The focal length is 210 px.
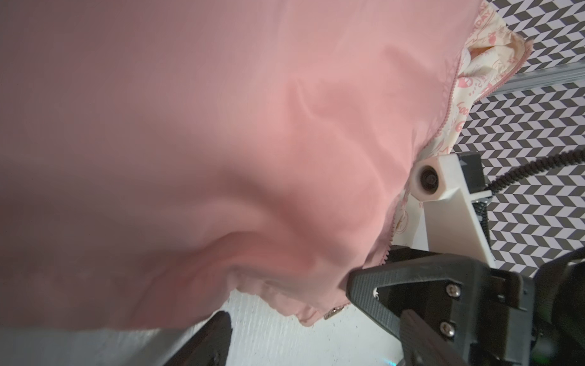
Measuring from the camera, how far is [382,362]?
0.284 metres

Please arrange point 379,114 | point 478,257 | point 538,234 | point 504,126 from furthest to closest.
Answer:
point 504,126, point 538,234, point 478,257, point 379,114

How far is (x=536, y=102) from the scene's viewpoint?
568 mm

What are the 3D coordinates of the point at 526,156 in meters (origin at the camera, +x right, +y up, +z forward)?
(0.660, 0.073, 0.554)

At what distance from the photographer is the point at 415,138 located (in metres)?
0.135

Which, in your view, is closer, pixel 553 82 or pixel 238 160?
pixel 238 160

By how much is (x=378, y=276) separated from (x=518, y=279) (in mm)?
84

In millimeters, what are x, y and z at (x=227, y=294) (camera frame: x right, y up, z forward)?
(-29, -49, 97)

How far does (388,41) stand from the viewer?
10.7cm

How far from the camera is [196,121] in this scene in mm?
75

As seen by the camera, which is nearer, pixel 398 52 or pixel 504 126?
pixel 398 52

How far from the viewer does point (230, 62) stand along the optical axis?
0.247ft

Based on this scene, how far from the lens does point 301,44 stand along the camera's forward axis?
3.27 inches

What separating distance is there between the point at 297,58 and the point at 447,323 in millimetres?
157

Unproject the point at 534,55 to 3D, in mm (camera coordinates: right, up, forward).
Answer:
(641, 321, 539)

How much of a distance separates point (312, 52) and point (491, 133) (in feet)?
2.694

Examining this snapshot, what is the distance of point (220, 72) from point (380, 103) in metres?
0.079

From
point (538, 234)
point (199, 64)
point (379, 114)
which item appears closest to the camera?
point (199, 64)

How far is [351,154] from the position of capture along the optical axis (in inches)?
3.96

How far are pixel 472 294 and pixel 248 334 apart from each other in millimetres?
140

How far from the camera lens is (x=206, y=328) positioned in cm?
7.9

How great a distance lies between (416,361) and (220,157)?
0.102 metres

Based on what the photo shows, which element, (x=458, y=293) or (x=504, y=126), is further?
(x=504, y=126)
